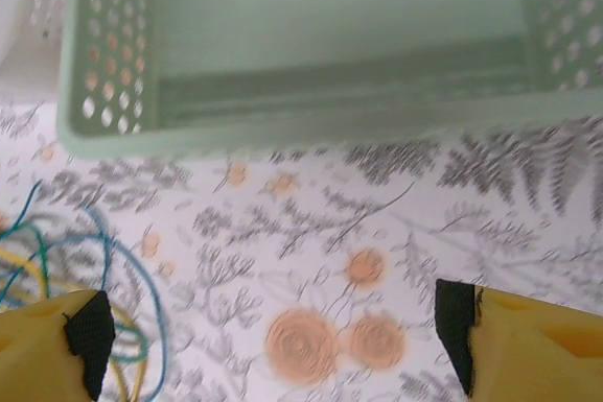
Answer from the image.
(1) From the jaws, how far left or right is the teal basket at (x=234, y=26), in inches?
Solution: left: 1 inch
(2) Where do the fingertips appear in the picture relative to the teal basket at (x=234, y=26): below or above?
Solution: below
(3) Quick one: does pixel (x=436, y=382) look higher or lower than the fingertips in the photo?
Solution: lower
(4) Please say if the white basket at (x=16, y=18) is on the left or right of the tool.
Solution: left
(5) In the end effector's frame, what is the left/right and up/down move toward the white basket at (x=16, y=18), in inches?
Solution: left: 4 inches, up: 2 inches
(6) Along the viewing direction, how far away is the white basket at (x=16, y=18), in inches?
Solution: 7 inches
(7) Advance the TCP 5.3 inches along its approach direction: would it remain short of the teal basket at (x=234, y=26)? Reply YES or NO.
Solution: YES
